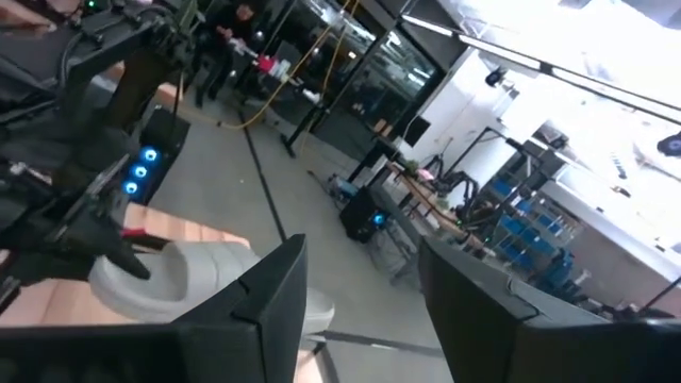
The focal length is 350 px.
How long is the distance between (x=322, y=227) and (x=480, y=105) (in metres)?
3.28

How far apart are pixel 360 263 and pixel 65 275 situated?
3207mm

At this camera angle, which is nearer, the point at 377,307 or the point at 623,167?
the point at 377,307

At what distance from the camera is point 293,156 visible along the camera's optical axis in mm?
4670

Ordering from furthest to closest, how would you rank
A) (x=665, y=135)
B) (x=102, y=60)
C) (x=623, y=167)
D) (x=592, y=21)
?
(x=623, y=167), (x=665, y=135), (x=592, y=21), (x=102, y=60)

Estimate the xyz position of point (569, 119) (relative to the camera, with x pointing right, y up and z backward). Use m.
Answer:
(2.981, 0.881, -4.429)

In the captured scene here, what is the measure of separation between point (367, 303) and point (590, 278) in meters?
3.25

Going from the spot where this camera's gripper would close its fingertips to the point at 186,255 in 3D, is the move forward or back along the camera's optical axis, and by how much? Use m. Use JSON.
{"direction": "forward", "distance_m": 0.182}

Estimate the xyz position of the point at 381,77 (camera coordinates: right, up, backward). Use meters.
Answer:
(0.630, 1.634, -5.102)

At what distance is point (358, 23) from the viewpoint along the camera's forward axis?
466.7 cm

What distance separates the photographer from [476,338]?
7.4 cm

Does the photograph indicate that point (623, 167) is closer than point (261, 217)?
No

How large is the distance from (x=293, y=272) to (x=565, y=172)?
213.52 inches

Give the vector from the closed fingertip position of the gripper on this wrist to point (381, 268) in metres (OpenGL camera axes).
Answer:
(0.429, -0.809, -3.457)

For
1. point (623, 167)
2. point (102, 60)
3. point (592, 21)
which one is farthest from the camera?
point (623, 167)

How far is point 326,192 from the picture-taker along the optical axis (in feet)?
14.27

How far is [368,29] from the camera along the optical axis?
4744 mm

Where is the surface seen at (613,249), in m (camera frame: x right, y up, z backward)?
(3.369, -0.754, -4.201)

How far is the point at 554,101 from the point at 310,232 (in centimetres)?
368.5

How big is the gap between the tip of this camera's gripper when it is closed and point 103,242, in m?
0.26

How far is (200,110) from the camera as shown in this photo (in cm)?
393.4

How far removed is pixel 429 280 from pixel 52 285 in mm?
646

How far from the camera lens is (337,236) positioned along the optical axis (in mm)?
3533

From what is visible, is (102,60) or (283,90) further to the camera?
(283,90)

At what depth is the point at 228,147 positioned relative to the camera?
361.1 centimetres

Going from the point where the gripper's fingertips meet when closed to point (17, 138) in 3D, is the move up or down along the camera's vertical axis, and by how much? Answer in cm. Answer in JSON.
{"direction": "up", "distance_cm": 5.7}

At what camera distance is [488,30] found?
12.582 feet
